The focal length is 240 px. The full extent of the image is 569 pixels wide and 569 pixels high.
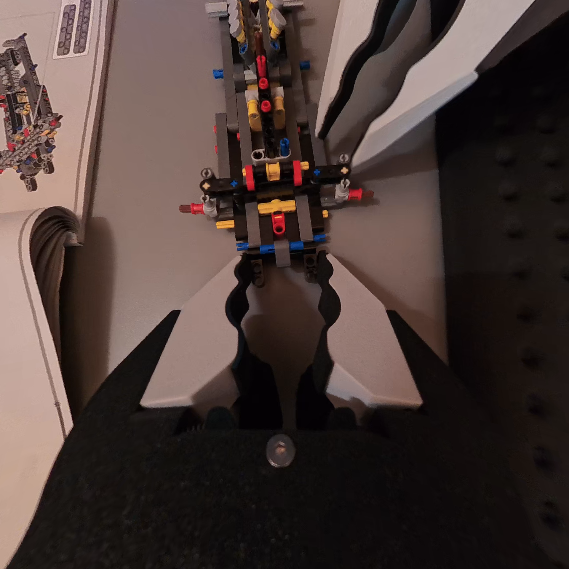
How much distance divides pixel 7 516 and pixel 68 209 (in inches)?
7.14

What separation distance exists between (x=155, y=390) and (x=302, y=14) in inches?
11.15

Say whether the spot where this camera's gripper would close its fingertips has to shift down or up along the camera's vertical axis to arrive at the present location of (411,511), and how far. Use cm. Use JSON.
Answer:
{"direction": "down", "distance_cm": 5.4}

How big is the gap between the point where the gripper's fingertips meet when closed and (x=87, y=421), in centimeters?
11.6

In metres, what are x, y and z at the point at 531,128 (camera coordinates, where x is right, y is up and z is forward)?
(0.143, 0.090, 0.138)

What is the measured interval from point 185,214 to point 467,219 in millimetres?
176

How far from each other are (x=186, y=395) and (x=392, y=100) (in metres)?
0.222

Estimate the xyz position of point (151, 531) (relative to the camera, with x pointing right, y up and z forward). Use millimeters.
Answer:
(-22, -41, 40)

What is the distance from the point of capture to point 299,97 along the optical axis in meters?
0.168

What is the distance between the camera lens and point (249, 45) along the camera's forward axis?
150 mm

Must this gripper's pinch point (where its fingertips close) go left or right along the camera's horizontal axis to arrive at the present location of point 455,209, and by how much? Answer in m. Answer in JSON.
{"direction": "right", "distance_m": 0.101}

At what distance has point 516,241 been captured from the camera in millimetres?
126

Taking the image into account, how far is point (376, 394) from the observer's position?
6.4cm

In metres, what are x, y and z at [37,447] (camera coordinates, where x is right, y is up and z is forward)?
(-0.140, -0.092, 0.136)

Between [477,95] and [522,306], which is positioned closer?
[522,306]

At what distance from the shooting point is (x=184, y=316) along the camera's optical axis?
0.090m

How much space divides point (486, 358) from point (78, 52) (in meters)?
0.367

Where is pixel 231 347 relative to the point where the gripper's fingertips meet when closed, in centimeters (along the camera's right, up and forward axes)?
(-1.7, -3.5, -7.5)

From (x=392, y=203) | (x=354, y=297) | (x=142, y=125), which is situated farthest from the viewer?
(x=142, y=125)

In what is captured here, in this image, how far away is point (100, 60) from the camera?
19.5 centimetres

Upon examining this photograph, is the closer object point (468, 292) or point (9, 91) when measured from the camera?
point (468, 292)

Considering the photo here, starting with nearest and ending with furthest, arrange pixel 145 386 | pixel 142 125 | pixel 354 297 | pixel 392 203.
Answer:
pixel 145 386
pixel 354 297
pixel 392 203
pixel 142 125

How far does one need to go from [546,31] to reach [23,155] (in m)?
0.368

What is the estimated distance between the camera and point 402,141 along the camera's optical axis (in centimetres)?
16.6

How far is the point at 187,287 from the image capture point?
0.511 feet

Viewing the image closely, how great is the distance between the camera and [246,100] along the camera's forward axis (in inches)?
5.90

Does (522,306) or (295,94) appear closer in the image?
(522,306)
